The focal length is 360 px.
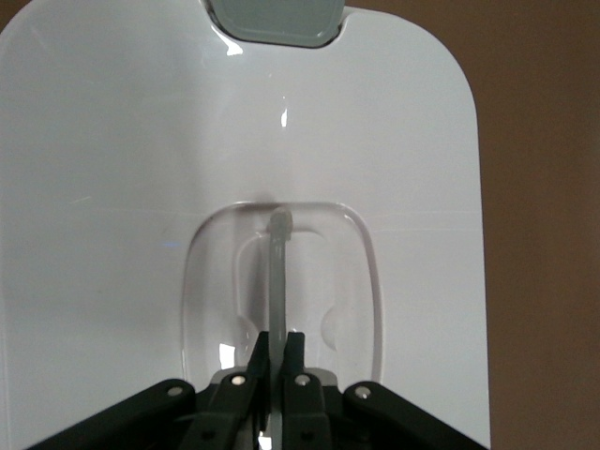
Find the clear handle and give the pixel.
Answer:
(278, 272)

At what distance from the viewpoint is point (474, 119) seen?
0.642 ft

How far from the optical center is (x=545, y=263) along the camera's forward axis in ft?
1.333

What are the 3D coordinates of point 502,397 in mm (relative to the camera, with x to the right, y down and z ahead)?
(217, 183, 392)

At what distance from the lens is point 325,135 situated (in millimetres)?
172

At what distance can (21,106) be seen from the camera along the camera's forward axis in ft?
0.464

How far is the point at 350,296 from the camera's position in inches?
6.93

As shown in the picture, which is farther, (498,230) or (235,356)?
(498,230)

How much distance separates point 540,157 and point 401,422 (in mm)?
411

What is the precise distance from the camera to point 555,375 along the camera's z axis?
41.3 cm

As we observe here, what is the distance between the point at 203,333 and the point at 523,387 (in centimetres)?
39.8

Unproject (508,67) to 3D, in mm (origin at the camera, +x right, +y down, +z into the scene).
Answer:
(223, -175, 390)

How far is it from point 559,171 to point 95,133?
461mm

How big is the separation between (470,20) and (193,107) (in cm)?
35.4

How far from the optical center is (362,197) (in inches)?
6.91

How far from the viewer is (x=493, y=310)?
387mm

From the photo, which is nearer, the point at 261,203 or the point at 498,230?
the point at 261,203
